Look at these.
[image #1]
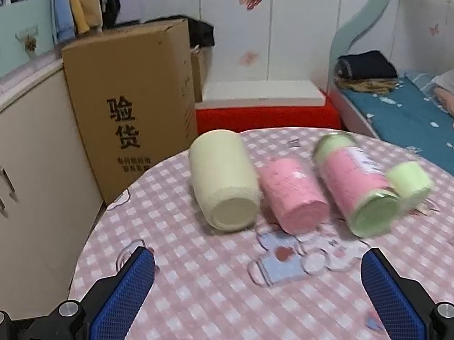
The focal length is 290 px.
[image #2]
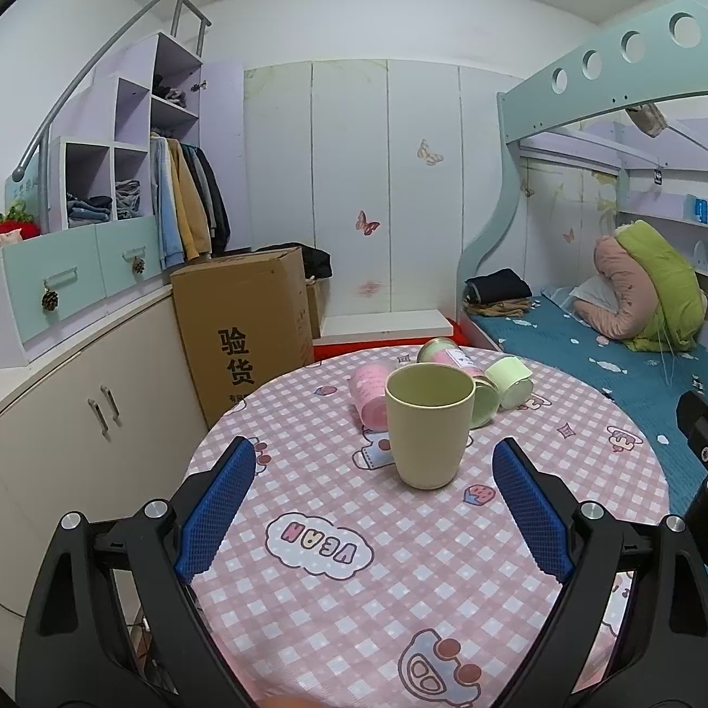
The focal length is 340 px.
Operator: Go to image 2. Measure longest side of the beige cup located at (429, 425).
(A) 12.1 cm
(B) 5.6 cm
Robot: A
